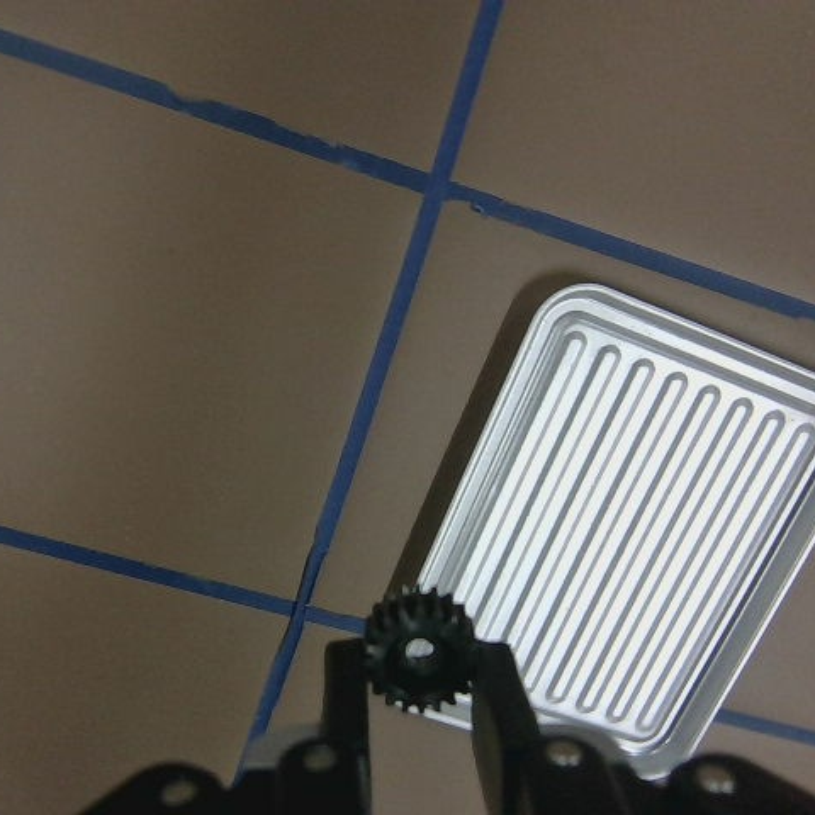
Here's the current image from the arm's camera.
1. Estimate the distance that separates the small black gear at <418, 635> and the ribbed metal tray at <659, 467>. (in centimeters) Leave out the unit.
31.8
